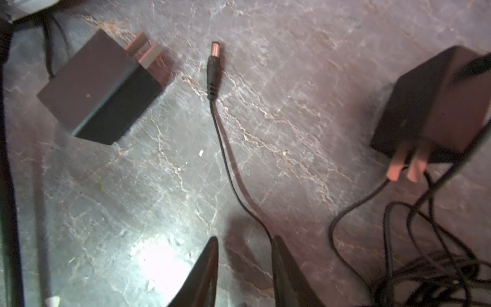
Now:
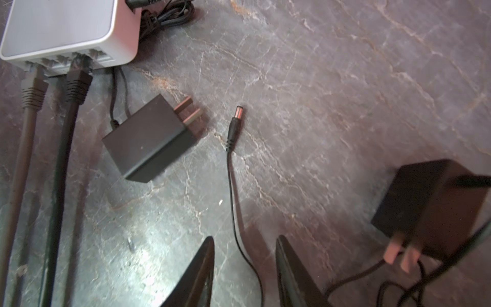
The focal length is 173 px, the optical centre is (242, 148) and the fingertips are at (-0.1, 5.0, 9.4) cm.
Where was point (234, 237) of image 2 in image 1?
[222, 187]
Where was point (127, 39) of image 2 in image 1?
out of view
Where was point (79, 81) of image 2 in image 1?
out of view
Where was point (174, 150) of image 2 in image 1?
[132, 97]
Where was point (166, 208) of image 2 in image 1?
[140, 170]
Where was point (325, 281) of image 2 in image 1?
[327, 214]
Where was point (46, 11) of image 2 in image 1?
out of view
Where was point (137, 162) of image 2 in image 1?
[86, 115]
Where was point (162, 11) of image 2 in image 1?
out of view
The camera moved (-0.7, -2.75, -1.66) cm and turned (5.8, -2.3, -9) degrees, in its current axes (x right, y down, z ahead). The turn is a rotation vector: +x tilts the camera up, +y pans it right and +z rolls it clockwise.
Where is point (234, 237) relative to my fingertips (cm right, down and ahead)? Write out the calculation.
Same point in image 1: (222, 187)
Lens distortion: small, but non-square pixels can throw off triangulation
Depth by eye ≈ 12.4 cm
Right of the camera ≈ -0.6 cm
Down from the camera ≈ 5.9 cm
Offset = (right, down, depth) - fingertips = (-0.6, 5.9, 12.4) - (-0.1, 5.0, 9.4) = (-0.5, 0.9, 3.0) cm
Between the fingers? no
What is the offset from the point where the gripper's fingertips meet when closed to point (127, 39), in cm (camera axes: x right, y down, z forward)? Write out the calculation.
Same point in image 1: out of view, so can't triangulate
Depth by eye ≈ 13.2 cm
Right of the camera ≈ -8.8 cm
Down from the camera ≈ -7.9 cm
Offset = (right, down, depth) - fingertips = (-8.8, -7.9, 13.2) - (-0.1, 5.0, 9.4) = (-8.7, -12.9, 3.8) cm
Between the fingers? no
